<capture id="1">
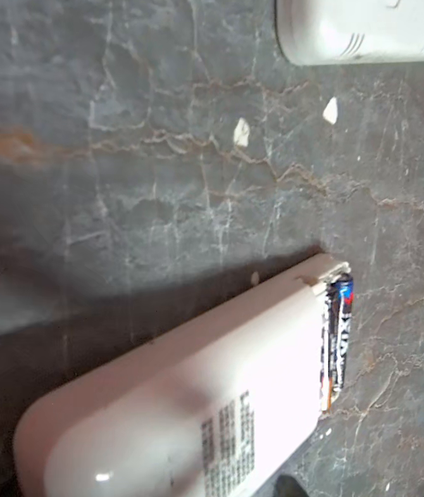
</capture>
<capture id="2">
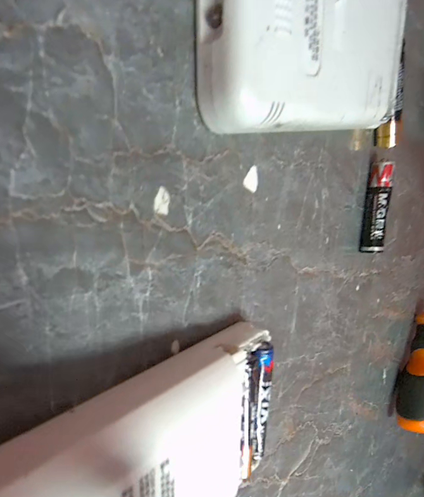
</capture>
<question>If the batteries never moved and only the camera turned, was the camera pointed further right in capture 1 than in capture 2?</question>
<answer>no</answer>
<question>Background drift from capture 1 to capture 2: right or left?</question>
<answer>left</answer>
